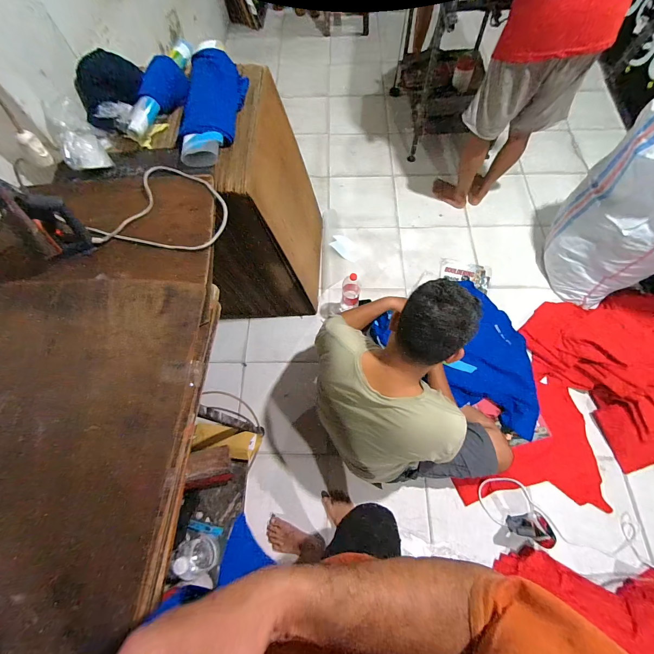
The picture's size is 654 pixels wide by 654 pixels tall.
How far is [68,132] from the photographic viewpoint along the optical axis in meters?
0.803

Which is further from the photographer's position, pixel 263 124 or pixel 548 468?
pixel 548 468

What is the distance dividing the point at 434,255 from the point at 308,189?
2.515 feet

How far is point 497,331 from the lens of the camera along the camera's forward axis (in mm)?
1473

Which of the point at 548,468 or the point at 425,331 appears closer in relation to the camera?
the point at 425,331

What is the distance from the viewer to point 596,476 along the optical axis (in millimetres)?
1237

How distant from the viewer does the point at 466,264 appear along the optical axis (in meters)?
1.621

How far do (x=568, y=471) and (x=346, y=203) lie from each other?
169.5 centimetres

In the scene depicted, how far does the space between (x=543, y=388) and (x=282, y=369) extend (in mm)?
1185

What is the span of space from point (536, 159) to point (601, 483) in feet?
6.011

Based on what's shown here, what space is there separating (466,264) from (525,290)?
30.6cm

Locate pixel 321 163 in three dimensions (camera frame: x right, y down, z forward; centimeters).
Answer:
(-3.3, -104.3, 194.6)

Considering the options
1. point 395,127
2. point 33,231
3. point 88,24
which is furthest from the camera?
point 395,127

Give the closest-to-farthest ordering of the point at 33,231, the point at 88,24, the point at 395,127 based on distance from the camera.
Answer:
the point at 33,231, the point at 88,24, the point at 395,127

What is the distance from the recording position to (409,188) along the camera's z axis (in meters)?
1.865

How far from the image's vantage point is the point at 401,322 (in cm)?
72.5

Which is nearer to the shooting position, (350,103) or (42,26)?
(42,26)

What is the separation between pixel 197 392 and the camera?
63.3 cm

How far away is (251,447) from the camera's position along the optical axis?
1099 millimetres

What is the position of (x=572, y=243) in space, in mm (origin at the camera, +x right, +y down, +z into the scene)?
(1127, -382, 1398)

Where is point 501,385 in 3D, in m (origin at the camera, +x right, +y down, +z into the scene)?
(0.788, 0.265, 1.375)

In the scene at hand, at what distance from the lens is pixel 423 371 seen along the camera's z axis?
0.776m

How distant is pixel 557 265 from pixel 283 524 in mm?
1719
